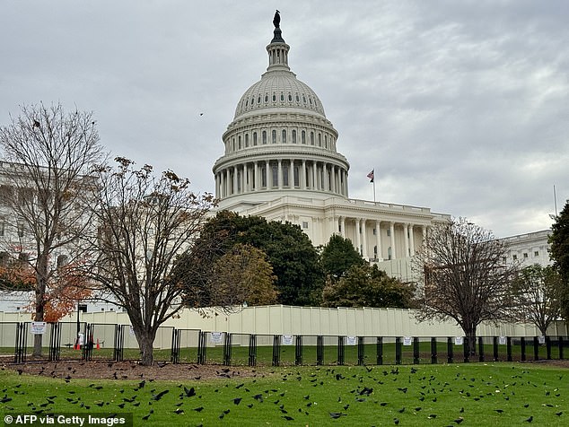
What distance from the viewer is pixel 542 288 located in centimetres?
6825

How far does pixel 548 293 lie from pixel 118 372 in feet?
155

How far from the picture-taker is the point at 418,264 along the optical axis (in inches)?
2768

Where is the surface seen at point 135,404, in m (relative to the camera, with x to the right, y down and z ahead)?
(-3.26, 4.19, 15.64)

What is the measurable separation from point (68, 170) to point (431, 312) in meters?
25.7

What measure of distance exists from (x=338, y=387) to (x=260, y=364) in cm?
1115

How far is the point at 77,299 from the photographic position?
34.9 metres

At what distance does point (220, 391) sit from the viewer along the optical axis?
62.9 ft

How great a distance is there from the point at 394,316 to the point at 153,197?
30099 mm

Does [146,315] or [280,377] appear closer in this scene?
[280,377]

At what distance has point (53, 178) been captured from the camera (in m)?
40.3

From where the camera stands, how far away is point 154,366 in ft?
93.5

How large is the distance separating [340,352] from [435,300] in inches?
732

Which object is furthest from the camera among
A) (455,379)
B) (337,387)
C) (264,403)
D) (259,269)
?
(259,269)

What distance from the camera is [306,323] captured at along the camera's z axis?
5050 centimetres

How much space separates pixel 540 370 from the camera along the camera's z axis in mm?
31734

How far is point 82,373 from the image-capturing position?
24906 millimetres

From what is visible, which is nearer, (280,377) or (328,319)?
(280,377)

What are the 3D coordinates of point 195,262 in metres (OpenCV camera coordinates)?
(-3.89, 2.13, 31.03)

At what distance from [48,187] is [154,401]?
23990 mm

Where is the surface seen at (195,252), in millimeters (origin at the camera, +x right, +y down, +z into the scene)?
(-3851, 1683, 30734)

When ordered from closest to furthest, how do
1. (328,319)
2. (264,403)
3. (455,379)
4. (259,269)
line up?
(264,403)
(455,379)
(328,319)
(259,269)

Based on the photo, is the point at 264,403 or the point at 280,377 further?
the point at 280,377
